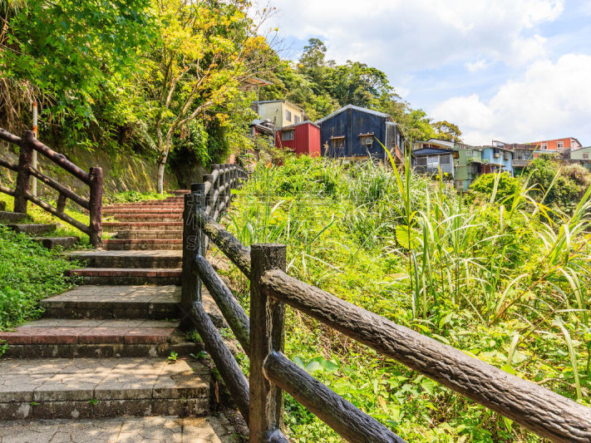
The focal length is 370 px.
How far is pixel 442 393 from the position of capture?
243 centimetres

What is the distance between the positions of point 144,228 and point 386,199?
396cm

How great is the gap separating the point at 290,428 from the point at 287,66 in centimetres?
1120

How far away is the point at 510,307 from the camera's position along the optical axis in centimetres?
278

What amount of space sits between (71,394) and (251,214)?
2669 mm

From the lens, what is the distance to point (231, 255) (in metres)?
2.14

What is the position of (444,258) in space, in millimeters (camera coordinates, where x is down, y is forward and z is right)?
(321, 3178, 1272)

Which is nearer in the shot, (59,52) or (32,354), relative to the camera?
(32,354)

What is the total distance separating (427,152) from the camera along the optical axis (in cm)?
3500

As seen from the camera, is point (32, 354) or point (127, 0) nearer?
point (32, 354)

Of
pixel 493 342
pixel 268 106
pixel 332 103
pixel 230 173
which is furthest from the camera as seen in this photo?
pixel 332 103

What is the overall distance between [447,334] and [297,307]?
5.77 ft

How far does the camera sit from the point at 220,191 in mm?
6042

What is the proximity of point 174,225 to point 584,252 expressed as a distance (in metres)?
5.30

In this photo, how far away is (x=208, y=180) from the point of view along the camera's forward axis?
5074mm

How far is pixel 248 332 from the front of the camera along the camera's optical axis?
1886mm

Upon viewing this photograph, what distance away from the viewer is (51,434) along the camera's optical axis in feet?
6.48

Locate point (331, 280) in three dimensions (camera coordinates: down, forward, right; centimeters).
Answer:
(57, 357, 34)

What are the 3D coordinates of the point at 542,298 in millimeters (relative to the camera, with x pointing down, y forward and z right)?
(612, 2959, 1950)

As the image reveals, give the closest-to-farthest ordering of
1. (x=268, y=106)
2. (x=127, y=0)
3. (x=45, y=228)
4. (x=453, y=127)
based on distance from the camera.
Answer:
(x=127, y=0)
(x=45, y=228)
(x=268, y=106)
(x=453, y=127)

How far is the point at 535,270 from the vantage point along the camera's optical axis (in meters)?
2.80

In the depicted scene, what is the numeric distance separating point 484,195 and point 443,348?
10.7 ft
